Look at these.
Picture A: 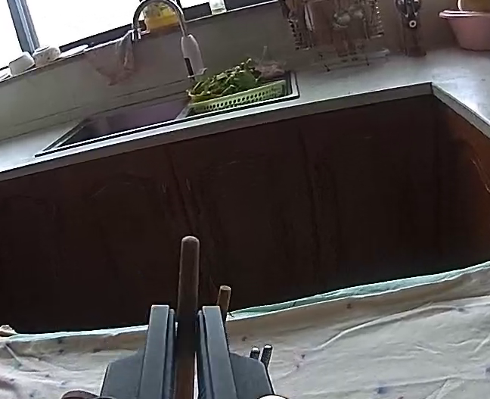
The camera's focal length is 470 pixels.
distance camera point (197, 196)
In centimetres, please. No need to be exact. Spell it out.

One hundred twenty-nine centimetres.

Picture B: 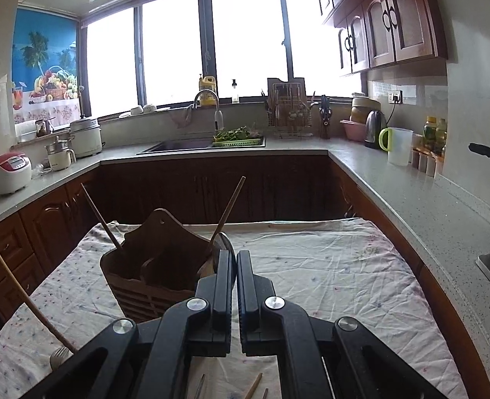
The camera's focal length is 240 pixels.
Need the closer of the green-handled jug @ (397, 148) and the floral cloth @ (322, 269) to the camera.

The floral cloth.

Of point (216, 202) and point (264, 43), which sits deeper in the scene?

Point (264, 43).

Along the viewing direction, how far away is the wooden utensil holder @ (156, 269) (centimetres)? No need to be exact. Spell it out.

Twenty-eight centimetres.

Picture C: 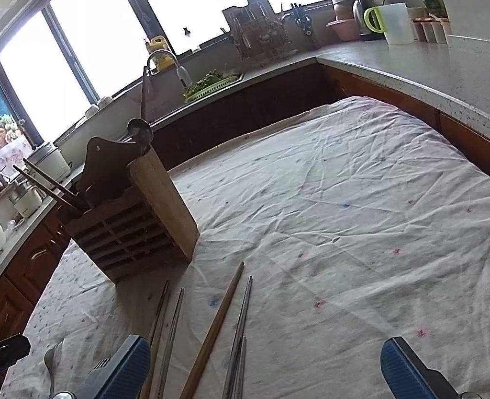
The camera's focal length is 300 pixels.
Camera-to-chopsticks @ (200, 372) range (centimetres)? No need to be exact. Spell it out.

Twenty-one centimetres.

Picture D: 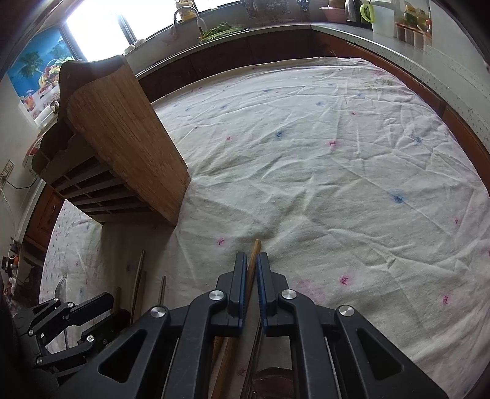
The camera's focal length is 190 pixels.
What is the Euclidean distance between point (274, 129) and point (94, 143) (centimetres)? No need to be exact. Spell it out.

Eighteen centimetres.

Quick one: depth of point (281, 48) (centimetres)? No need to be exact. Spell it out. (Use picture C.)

One hundred fifty-two centimetres.

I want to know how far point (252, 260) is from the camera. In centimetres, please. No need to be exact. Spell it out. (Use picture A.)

One hundred thirty-six centimetres.

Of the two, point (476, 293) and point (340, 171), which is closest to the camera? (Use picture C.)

Point (476, 293).

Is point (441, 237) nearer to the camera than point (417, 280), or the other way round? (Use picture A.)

Point (417, 280).

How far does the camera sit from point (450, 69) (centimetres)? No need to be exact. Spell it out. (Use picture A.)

One hundred fifteen centimetres.

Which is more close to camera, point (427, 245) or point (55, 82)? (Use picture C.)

Point (427, 245).

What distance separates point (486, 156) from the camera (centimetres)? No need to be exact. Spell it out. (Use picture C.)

Twenty-eight centimetres.

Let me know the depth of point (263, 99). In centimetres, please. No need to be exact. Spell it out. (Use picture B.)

One hundred eighty-three centimetres.

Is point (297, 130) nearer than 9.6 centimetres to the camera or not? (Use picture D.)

No.

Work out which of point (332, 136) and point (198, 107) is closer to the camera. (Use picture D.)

Point (332, 136).

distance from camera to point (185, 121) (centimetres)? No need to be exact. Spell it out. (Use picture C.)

One hundred thirty-six centimetres.

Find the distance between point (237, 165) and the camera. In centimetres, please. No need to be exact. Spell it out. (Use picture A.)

One hundred twenty-three centimetres.

